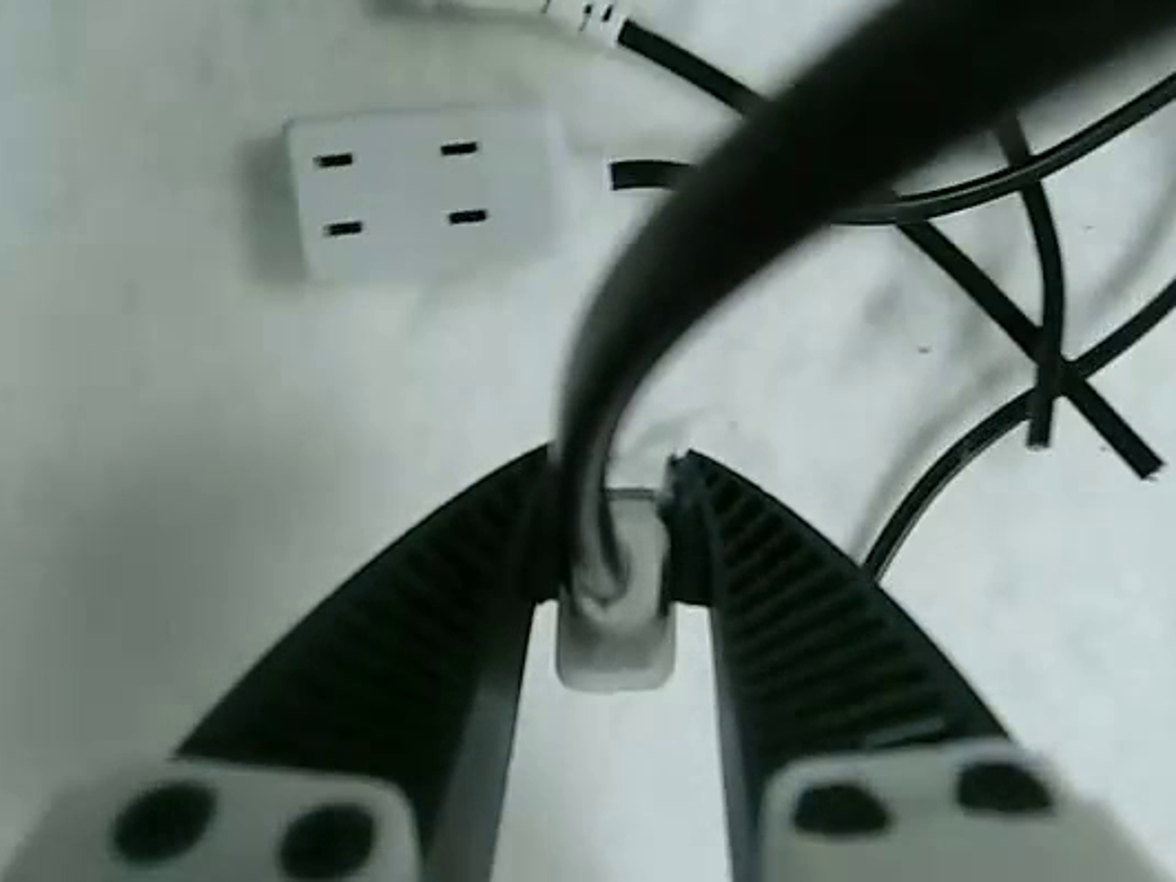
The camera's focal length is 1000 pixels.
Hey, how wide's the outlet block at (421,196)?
1.3 in

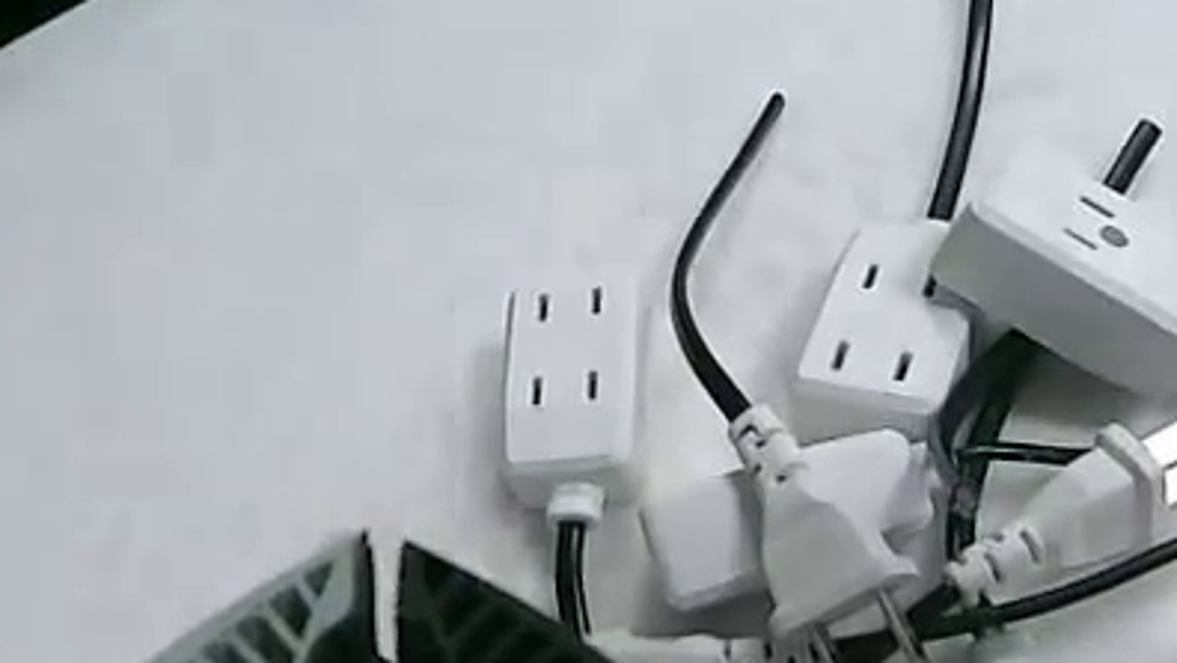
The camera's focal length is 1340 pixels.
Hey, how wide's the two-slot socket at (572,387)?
1.1 in

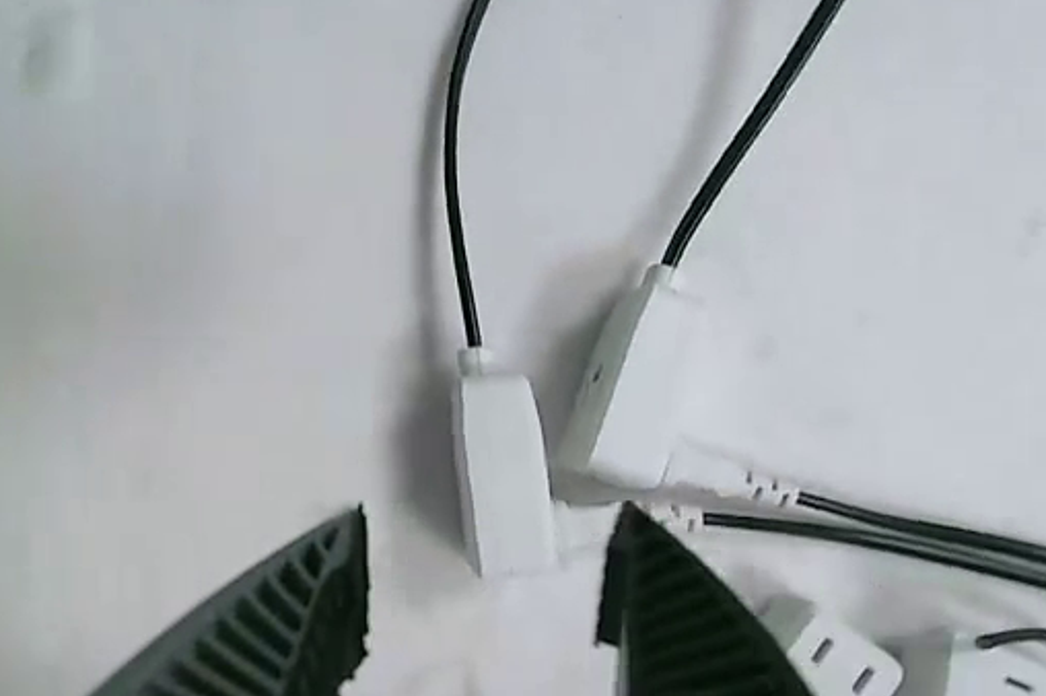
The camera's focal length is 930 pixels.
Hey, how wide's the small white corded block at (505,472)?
0.8 in

